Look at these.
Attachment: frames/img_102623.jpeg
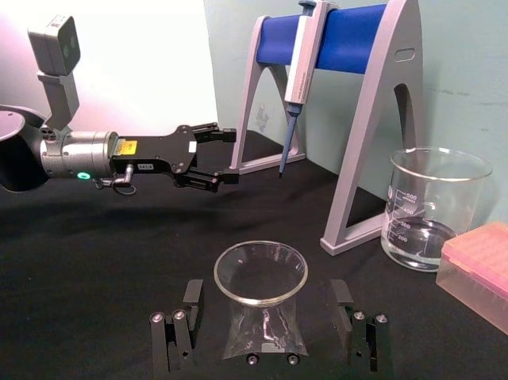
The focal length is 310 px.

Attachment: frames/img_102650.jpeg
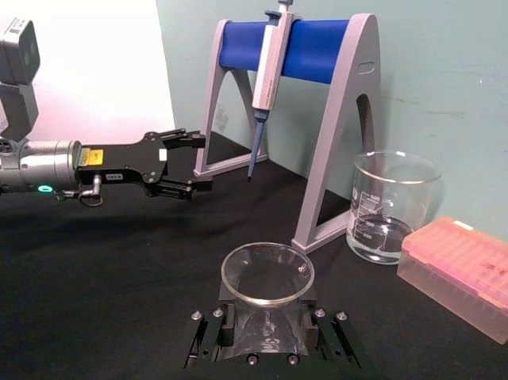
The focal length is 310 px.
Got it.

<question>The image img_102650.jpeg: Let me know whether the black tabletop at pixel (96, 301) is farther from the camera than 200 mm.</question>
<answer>Yes</answer>
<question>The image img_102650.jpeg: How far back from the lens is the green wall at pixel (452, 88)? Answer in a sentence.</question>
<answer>It's about 346 mm away.</answer>
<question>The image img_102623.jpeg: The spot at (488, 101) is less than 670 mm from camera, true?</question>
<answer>Yes</answer>
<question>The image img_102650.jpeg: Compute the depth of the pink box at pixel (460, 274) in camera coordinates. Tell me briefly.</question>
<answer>Close to 301 mm.</answer>
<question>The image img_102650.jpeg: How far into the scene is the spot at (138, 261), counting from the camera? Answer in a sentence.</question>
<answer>The camera is 392 mm from the spot at (138, 261).</answer>
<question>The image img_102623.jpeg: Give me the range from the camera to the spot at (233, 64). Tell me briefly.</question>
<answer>Approximately 876 mm.</answer>
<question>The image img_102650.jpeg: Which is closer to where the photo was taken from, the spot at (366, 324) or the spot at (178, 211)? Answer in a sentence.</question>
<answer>It looks like the spot at (366, 324) is nearer.</answer>
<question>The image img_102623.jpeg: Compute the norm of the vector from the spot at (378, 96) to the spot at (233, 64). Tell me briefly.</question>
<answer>Around 642 mm.</answer>
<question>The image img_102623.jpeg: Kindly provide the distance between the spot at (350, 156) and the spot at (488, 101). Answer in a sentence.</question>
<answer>The distance is about 153 mm.</answer>
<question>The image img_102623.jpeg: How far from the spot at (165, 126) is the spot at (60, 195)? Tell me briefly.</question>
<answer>~544 mm</answer>
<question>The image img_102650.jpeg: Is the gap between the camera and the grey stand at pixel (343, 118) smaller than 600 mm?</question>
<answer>Yes</answer>
